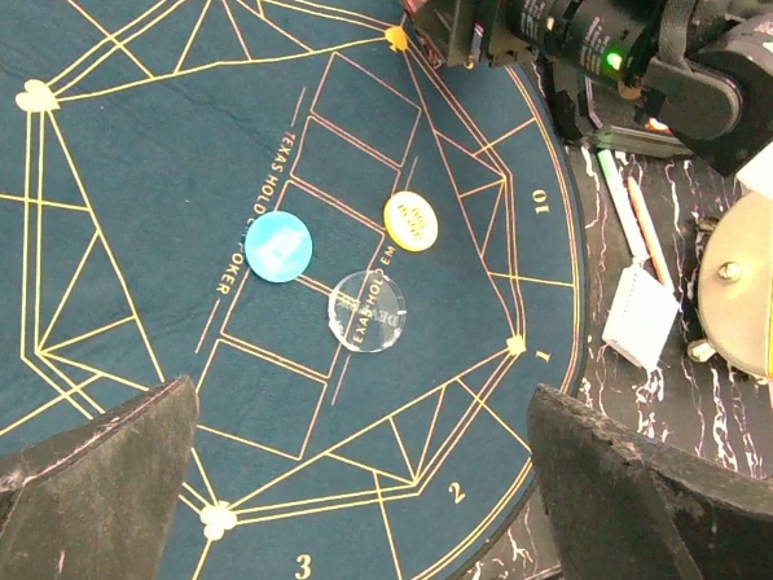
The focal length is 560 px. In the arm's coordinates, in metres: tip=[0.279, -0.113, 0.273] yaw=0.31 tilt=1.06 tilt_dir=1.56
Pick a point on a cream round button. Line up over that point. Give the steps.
Cream round button: pixel (408, 212)
Going straight down, the gripper lands at: (174, 375)
Gap right in the image ≈ 0.177 m
Gap up in the image ≈ 0.131 m
Image right, in the arm's axes = (cos(yaw), sin(yaw)) = (cos(0.31), sin(0.31)) = (0.952, 0.305)
Image up, in the arm's axes = (-sin(yaw), cos(yaw)) = (-0.305, 0.952)
Move = gap right * image right + gap up * image up = 0.177 * (0.952, 0.305) + 0.131 * (-0.305, 0.952) = (0.129, 0.179) m
Goal = tip + move = (0.279, -0.113) + (0.129, 0.179) = (0.408, 0.066) m
Distance to move = sqrt(0.129^2 + 0.179^2) = 0.221 m
Lined up to begin with (within 0.02 m)? 0.221 >= 0.02, so no
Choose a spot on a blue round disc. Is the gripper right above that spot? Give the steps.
Blue round disc: pixel (277, 236)
Going straight down, the gripper lands at: (174, 375)
Gap right in the image ≈ 0.065 m
Gap up in the image ≈ 0.099 m
Image right, in the arm's axes = (cos(yaw), sin(yaw)) = (cos(0.31), sin(0.31)) = (0.952, 0.305)
Image up, in the arm's axes = (-sin(yaw), cos(yaw)) = (-0.305, 0.952)
Move = gap right * image right + gap up * image up = 0.065 * (0.952, 0.305) + 0.099 * (-0.305, 0.952) = (0.032, 0.114) m
Goal = tip + move = (0.279, -0.113) + (0.032, 0.114) = (0.311, 0.001) m
Distance to move = sqrt(0.032^2 + 0.114^2) = 0.118 m
Lined up (within 0.02 m)? 0.118 >= 0.02, so no
